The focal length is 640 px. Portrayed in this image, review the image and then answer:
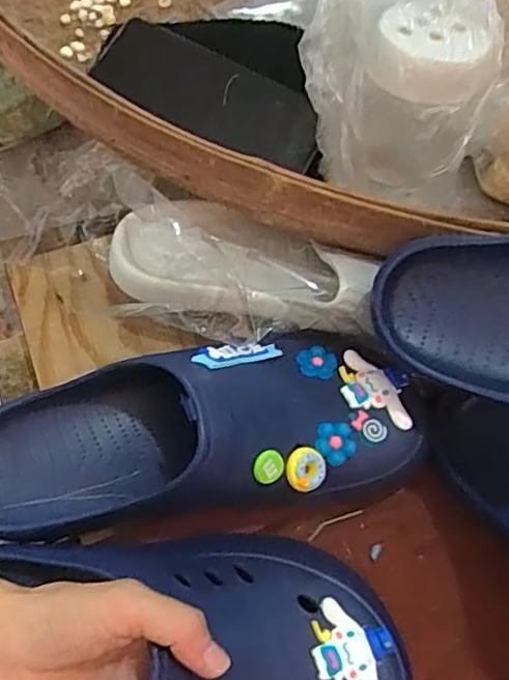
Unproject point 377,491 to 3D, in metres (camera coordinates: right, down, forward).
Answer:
(0.083, 0.102, 0.432)

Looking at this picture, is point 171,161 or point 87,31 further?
point 87,31

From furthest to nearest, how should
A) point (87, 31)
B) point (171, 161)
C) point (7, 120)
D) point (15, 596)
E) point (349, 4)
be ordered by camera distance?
point (7, 120), point (87, 31), point (171, 161), point (349, 4), point (15, 596)

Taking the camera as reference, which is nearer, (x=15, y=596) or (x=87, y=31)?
(x=15, y=596)

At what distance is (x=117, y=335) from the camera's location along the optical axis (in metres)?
0.462

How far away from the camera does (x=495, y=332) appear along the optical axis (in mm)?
366

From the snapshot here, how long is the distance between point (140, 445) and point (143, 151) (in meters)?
0.191

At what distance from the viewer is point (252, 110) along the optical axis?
1.474ft

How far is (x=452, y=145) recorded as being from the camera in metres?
0.379

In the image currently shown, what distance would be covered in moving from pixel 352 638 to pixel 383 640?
1.7 centimetres

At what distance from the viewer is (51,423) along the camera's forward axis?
40.2cm

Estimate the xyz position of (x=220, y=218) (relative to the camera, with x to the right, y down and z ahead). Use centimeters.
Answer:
(-2.4, -8.5, 44.5)

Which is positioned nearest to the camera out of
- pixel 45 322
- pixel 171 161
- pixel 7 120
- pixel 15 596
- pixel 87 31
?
pixel 15 596

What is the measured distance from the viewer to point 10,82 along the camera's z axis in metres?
1.213

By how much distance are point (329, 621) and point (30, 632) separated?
155 millimetres

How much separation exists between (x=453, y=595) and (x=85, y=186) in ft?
1.359

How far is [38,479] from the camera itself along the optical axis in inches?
15.48

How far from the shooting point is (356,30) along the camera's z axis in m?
0.373

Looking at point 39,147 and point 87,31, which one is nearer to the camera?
point 87,31

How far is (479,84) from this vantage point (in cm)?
35.3

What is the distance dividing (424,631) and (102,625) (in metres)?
0.221

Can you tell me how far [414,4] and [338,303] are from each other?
17.0 cm

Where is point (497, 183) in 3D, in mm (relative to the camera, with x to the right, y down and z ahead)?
(171, -110, 456)
